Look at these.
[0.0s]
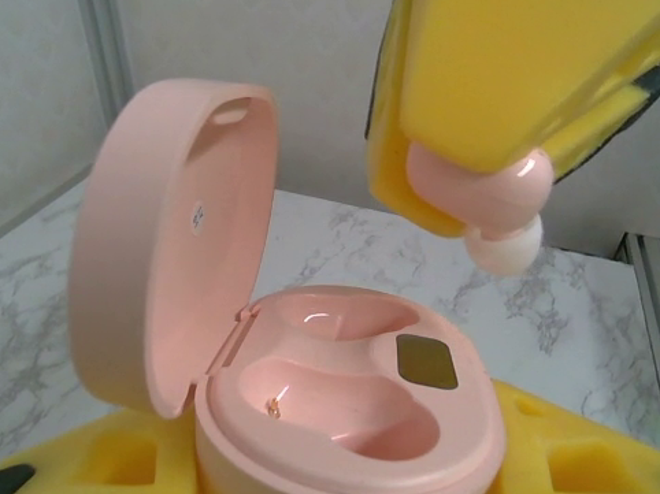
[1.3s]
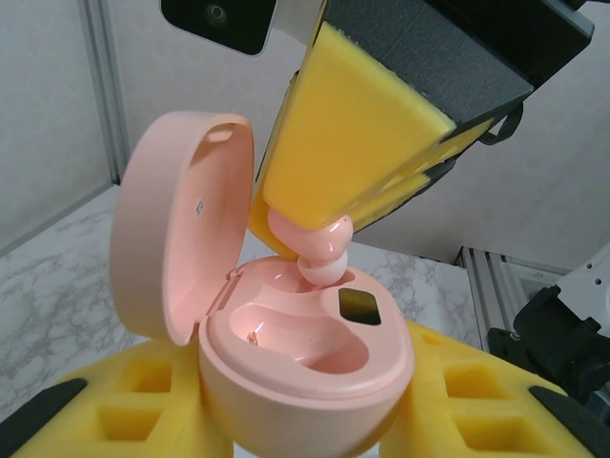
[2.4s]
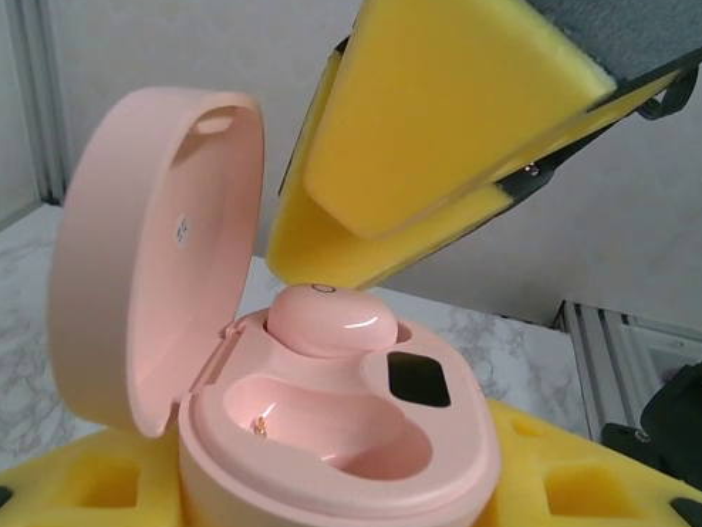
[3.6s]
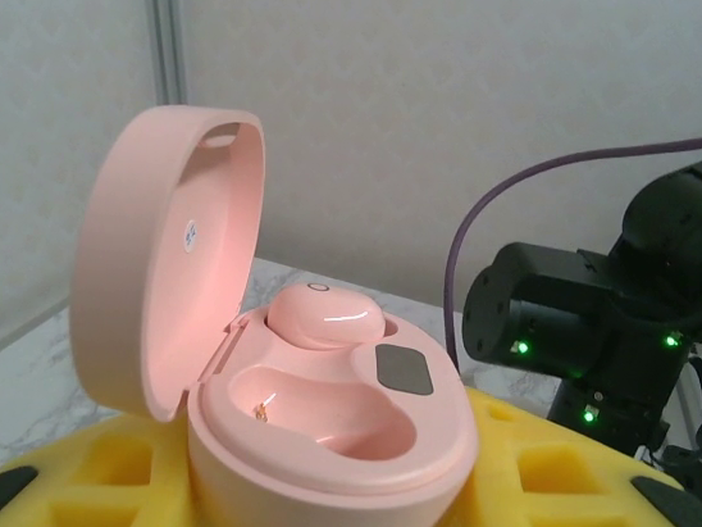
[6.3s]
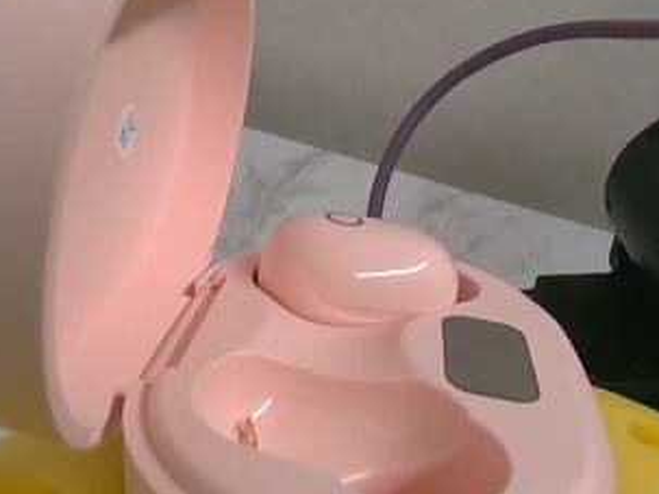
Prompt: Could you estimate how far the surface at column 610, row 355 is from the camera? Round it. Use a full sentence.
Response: From where the picture was taken, the surface at column 610, row 355 is about 25 centimeters away.

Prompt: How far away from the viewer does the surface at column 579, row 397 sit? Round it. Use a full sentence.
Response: Measured from the camera, the surface at column 579, row 397 is 7 centimeters away.

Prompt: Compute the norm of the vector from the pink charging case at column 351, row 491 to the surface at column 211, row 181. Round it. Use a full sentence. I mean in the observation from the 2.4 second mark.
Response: The distance of the pink charging case at column 351, row 491 from the surface at column 211, row 181 is about 5 centimeters.

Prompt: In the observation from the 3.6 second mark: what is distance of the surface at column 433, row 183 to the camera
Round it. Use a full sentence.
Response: Along the camera's viewing axis, the surface at column 433, row 183 is 71 centimeters out.

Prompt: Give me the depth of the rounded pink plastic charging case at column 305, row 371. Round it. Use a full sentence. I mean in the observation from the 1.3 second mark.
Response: The rounded pink plastic charging case at column 305, row 371 lies at roughly 6 centimeters from the camera.

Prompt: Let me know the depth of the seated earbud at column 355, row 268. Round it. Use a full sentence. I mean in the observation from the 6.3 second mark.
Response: The seated earbud at column 355, row 268 is at a depth of 8 centimeters.

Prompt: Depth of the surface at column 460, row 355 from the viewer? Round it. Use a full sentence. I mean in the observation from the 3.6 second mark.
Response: The scene depth at the surface at column 460, row 355 is 62 centimeters.

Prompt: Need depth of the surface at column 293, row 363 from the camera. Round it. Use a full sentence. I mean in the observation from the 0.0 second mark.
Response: Relative to the camera, the surface at column 293, row 363 sits at a depth of 8 centimeters.

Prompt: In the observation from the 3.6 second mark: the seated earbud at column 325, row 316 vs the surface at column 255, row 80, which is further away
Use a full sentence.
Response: As for the seated earbud at column 325, row 316 and the surface at column 255, row 80, the farther away is the surface at column 255, row 80.

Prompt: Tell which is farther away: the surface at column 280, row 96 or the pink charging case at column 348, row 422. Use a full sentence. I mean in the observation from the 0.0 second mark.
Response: Between the surface at column 280, row 96 and the pink charging case at column 348, row 422, the object deeper in the scene is the surface at column 280, row 96.

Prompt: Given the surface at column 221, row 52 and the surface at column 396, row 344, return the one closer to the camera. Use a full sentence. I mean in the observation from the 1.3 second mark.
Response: Between the surface at column 396, row 344 and the surface at column 221, row 52, the nearer to the camera turns out to be the surface at column 396, row 344.

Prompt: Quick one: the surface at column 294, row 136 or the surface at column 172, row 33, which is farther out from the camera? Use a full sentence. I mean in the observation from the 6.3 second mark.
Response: Between the surface at column 172, row 33 and the surface at column 294, row 136, the greater distance from the camera belongs to the surface at column 294, row 136.

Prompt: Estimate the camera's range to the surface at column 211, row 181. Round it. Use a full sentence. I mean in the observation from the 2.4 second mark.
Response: The depth of the surface at column 211, row 181 is 9 centimeters.

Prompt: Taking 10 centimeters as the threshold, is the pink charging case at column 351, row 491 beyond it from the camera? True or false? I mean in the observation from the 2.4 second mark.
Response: False.

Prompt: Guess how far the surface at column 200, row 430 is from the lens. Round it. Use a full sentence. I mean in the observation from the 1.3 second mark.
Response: Seen from the camera, the surface at column 200, row 430 lies at a depth of 6 centimeters.

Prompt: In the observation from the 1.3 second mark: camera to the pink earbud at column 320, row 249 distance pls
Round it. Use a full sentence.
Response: The pink earbud at column 320, row 249 appears at a camera distance of 8 centimeters.

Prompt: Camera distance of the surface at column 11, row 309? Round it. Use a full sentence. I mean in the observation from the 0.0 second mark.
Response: Measured from the camera, the surface at column 11, row 309 is 52 centimeters away.

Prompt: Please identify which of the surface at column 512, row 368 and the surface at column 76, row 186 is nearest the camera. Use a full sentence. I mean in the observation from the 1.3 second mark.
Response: In the comparison between the surface at column 512, row 368 and the surface at column 76, row 186, the closer to the camera is the surface at column 512, row 368.

